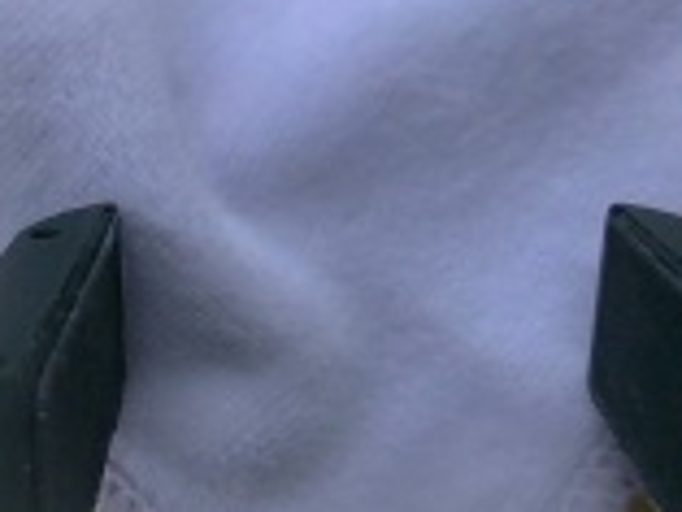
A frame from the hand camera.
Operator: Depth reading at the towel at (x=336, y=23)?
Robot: around 114 millimetres
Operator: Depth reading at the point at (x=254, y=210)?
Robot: around 107 millimetres
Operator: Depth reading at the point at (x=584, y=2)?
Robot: around 107 millimetres
